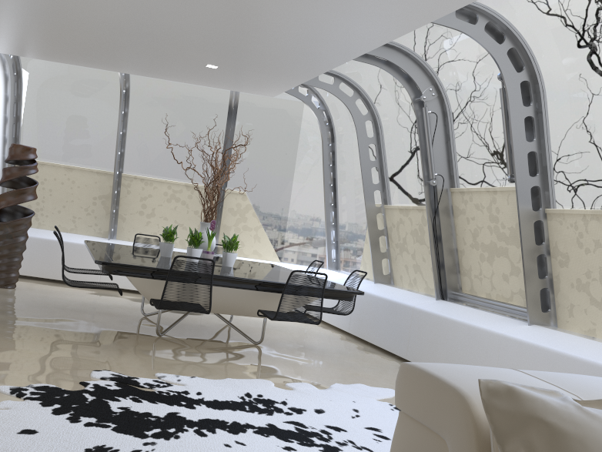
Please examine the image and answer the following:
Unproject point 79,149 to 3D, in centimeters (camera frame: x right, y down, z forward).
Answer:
(-325, -112, 1004)

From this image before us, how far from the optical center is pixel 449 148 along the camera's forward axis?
7.21 meters

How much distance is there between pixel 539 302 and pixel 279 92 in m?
4.15

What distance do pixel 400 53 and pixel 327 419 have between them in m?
3.98

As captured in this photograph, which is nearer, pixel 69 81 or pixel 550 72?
pixel 550 72

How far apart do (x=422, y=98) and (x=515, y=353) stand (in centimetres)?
281

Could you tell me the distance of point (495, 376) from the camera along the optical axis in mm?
2222

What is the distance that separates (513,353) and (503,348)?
0.15 meters

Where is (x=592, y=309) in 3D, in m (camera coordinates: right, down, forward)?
(2.35, 0.67, 5.50)

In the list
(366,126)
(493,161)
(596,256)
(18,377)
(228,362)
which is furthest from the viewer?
(366,126)

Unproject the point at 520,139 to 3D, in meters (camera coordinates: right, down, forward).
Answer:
(1.85, -0.73, 5.78)

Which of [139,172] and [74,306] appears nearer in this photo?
[74,306]

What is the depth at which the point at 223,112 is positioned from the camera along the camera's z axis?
32.7 feet

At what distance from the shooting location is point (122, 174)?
1009 centimetres

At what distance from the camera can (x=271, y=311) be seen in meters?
6.36

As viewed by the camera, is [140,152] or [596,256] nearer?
[596,256]

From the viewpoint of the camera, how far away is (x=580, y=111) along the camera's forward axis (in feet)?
17.7

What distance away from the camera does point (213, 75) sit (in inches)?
314

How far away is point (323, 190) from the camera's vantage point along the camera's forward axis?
1016 cm

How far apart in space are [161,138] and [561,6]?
6.39m

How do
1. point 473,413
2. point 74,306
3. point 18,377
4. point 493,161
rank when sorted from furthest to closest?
point 74,306 > point 493,161 > point 18,377 > point 473,413

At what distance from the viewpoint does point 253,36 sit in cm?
612

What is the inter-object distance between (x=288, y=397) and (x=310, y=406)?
23 centimetres
